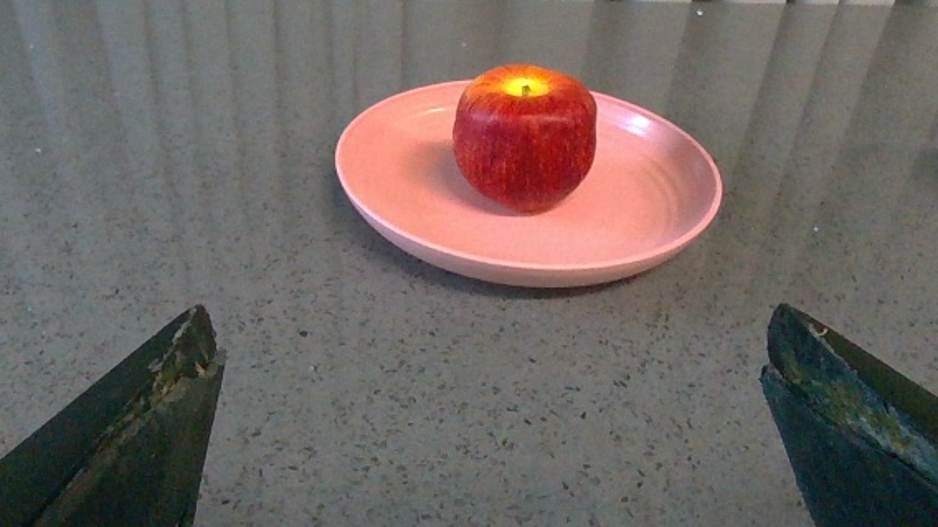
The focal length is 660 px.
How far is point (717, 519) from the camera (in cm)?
19.6
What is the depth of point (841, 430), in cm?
8.2
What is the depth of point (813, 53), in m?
0.582
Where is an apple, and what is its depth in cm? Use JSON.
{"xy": [525, 118], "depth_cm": 30.2}
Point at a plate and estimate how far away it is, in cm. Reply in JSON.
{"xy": [649, 195], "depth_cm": 34.8}
